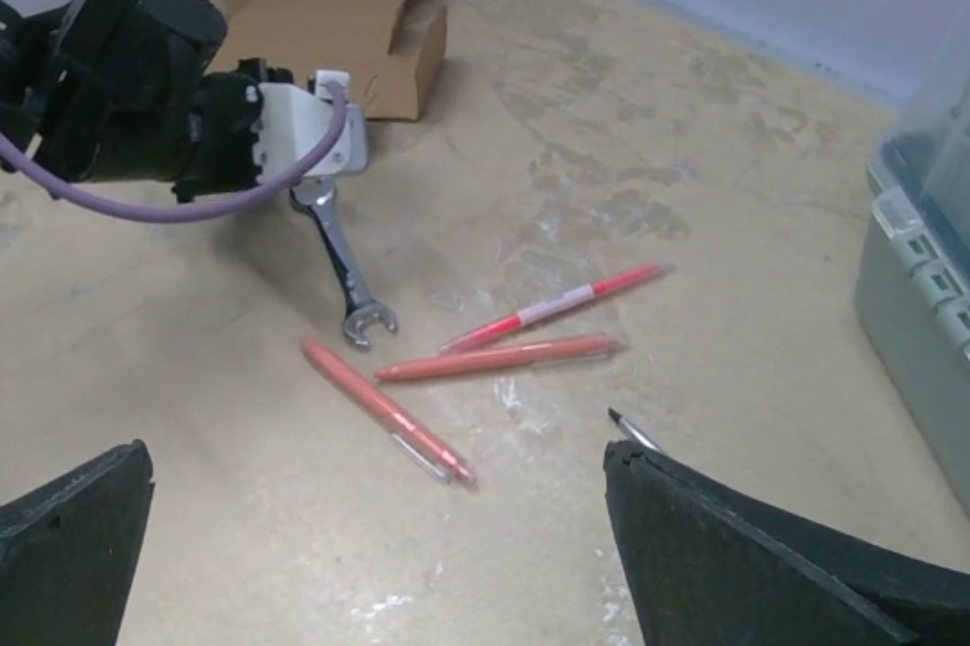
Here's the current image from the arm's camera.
Which way, and how far, should the hand shift sideways to be centered on the wrench in m?

Approximately 0.053 m to the left.

Could you estimate how far the wrench is from the camera in m?

Somewhere near 0.582 m.

